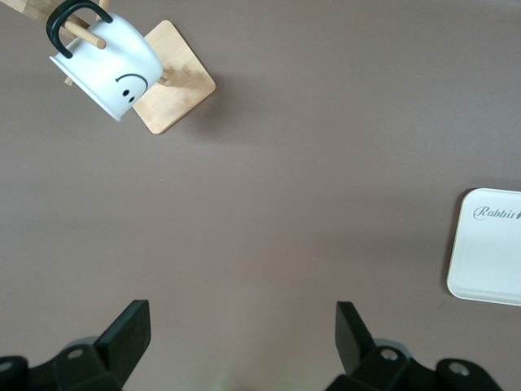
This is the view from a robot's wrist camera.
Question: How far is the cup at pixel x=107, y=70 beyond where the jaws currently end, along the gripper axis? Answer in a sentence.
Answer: Projected onto the approach axis, the distance from the fingertips to the cup at pixel x=107, y=70 comes to 186 mm.

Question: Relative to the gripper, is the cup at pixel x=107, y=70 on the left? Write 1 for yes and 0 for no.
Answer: 1

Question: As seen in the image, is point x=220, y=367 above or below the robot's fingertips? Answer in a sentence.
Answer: Point x=220, y=367 appears below the robot's fingertips in the image.

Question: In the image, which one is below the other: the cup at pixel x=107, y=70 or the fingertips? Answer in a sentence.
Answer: In the image, the fingertips are below the cup at pixel x=107, y=70.

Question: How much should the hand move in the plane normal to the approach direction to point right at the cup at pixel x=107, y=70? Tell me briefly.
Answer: You'd move 156 mm left and 184 mm up.

